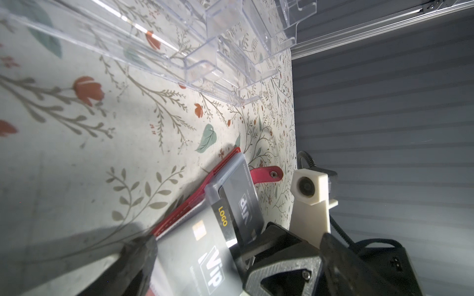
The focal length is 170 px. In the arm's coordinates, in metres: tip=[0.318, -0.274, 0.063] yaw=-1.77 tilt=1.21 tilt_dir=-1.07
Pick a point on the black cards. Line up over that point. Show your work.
Black cards: pixel (212, 264)
Going straight down, the gripper lands at: (192, 233)
Offset right in the picture ≈ 0.017 m
Offset up in the picture ≈ -0.022 m
Picture right, in the arm's axes = (cos(yaw), sin(yaw)) = (cos(-1.77), sin(-1.77)) = (-0.198, -0.980)
Picture up, in the arm's axes = (-sin(yaw), cos(yaw)) = (0.980, -0.198)
Move = offset right × picture right + offset up × picture up = 0.017 × (-0.198, -0.980) + (-0.022) × (0.980, -0.198) = (-0.025, -0.012) m
New position = tip + move = (0.318, -0.274) + (-0.025, -0.012) = (0.293, -0.286) m
Length of the move = √((-0.025)² + (-0.012)²) = 0.028 m
Already lined up (within 0.02 m)? 0.028 ≥ 0.02, so no
